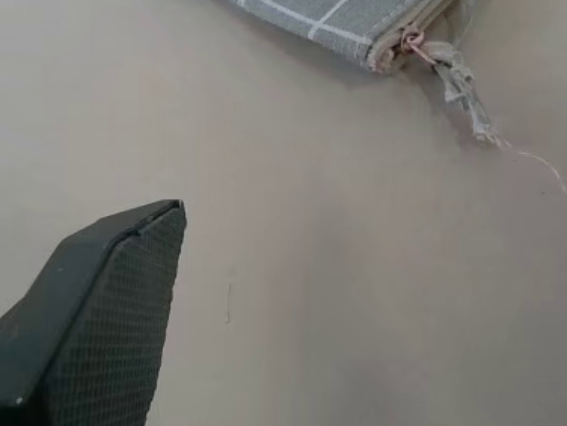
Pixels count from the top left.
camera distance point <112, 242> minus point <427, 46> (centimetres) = -11.7
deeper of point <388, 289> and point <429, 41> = point <429, 41>
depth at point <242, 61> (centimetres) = 19.6
